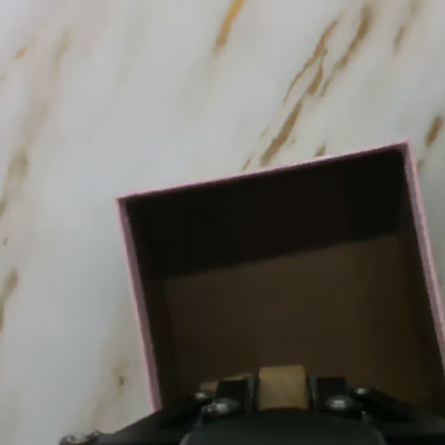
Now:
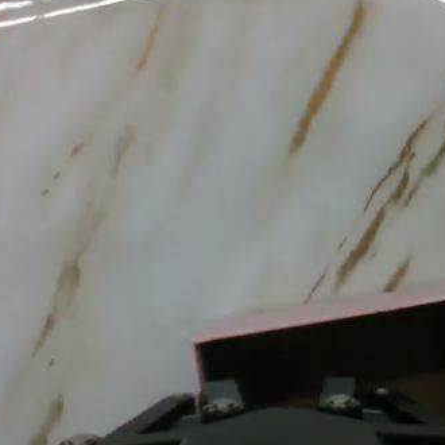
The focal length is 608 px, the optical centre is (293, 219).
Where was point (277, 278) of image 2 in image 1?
[205, 164]
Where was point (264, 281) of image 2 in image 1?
[194, 167]
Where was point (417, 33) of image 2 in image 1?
out of view
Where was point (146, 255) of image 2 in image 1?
[86, 146]
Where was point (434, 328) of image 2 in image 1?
[348, 205]
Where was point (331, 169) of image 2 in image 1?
[251, 65]
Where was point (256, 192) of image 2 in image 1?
[185, 87]
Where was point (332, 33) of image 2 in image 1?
out of view
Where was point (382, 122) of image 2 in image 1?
[297, 21]
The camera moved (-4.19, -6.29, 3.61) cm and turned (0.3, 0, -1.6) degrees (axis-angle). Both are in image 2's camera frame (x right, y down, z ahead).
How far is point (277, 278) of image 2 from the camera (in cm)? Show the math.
In image 1: (205, 164)
Lens distortion: small
With the camera's turn undone = (205, 164) rotated by (-0.3, 0, 1.6) degrees = (207, 165)
Shift in y = 165 - 278 = -113 px
Pixels from centre = 165 - 219 = -54 px
Depth = (focal length × move down - pixels from centre × move ahead) / shift = (608 × (-6.29) - (-54) × 3.61) / (-113) = (-3824.32 - (-194.94)) / (-113) = -3629.38 / (-113) = 32.1 cm
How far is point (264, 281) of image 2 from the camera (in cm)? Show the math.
In image 1: (194, 167)
Lens distortion: small
With the camera's turn undone = (194, 167) rotated by (-0.3, 0, 1.6) degrees = (195, 167)
Shift in y = 167 - 281 = -114 px
Pixels from centre = 167 - 219 = -52 px
Depth = (focal length × move down - pixels from centre × move ahead) / shift = (608 × (-6.29) - (-52) × 3.61) / (-114) = (-3824.32 - (-187.72)) / (-114) = -3636.6 / (-114) = 31.9 cm
